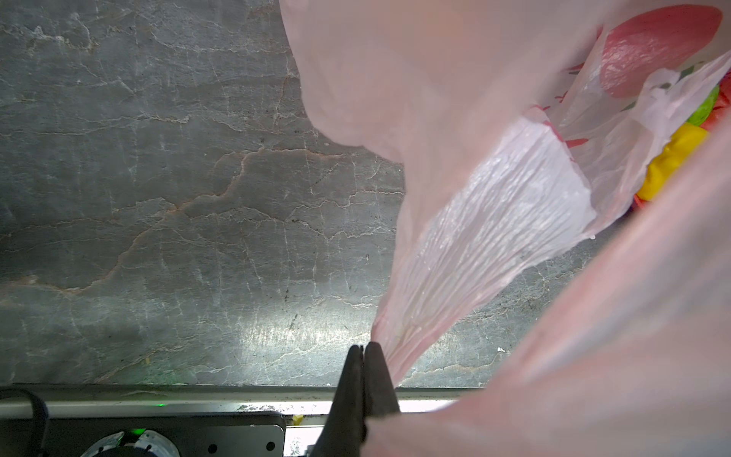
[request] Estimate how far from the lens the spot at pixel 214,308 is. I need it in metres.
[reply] 0.198
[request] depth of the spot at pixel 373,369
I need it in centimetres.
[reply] 7.7
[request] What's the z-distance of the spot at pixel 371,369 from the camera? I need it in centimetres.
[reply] 7.7
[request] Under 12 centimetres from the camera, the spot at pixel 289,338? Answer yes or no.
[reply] No.
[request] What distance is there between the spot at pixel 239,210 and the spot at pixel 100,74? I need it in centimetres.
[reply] 13.7
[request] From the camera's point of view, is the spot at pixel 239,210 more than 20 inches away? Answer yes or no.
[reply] No.
